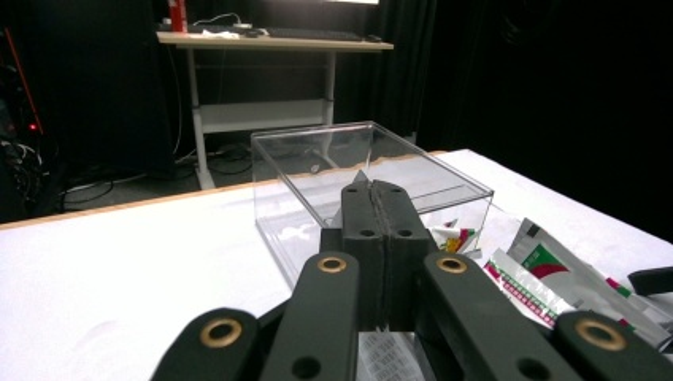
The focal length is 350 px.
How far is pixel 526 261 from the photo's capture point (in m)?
0.23

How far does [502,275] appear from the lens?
0.20m

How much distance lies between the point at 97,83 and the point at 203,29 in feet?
1.57

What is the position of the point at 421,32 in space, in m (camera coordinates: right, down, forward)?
(0.527, -0.986, 2.136)

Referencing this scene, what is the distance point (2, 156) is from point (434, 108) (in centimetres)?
158.7

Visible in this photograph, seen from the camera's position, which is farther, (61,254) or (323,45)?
(323,45)

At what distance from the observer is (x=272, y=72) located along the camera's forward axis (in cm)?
182.1

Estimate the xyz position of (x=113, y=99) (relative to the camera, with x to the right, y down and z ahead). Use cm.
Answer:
(-90.5, -37.2, 138.5)

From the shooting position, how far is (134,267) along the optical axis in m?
0.33

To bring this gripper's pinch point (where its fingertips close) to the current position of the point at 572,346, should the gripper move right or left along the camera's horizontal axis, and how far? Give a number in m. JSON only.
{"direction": "right", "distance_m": 0.027}

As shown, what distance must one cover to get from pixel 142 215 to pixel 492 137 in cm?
128.7

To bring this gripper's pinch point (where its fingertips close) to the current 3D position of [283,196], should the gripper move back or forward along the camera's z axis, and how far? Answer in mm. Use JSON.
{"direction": "forward", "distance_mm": 182}

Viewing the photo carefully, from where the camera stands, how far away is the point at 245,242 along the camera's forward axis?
0.38 m

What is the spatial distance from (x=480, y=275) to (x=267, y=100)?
1927 mm

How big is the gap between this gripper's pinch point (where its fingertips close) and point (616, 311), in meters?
0.18

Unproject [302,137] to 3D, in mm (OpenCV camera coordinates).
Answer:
(-38, -59, 380)

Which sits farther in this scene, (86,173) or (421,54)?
(421,54)

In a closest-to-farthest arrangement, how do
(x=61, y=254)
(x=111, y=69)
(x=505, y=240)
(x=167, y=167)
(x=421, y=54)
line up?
(x=505, y=240), (x=61, y=254), (x=111, y=69), (x=167, y=167), (x=421, y=54)

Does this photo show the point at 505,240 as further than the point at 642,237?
No

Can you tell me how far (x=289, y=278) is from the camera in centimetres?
31.8

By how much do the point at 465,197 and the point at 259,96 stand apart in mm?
1734

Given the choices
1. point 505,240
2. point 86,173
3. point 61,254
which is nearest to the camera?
point 505,240

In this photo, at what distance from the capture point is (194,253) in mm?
356

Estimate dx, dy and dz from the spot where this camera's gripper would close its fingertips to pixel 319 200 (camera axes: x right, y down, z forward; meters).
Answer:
(-0.031, 0.005, 0.330)

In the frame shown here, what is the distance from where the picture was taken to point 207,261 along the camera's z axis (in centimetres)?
34.7

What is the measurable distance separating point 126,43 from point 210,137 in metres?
0.74

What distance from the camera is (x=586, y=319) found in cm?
5.7
